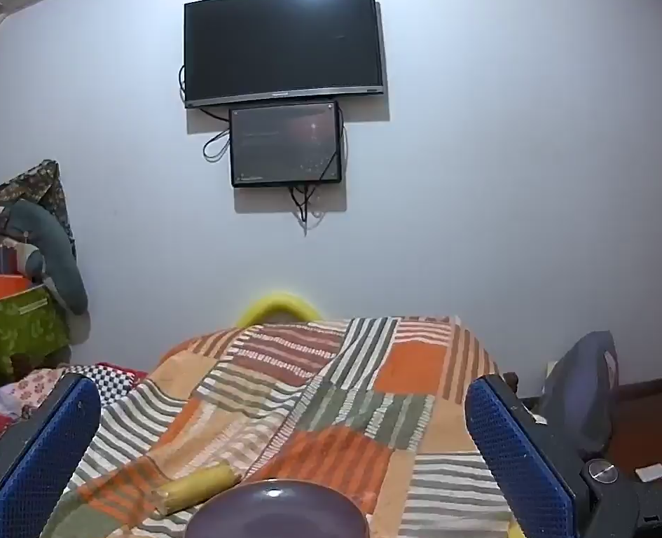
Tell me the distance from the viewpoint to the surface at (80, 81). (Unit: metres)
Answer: The camera is 1.516 m from the surface at (80, 81).
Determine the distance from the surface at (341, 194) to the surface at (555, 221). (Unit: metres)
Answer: About 0.841 m.
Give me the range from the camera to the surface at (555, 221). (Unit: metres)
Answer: The camera is 1.509 m from the surface at (555, 221).
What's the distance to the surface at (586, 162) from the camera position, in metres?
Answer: It's about 1.457 m away.
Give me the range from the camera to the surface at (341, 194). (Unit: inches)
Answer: Looks like 60.9 in.
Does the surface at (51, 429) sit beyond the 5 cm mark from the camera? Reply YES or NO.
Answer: YES
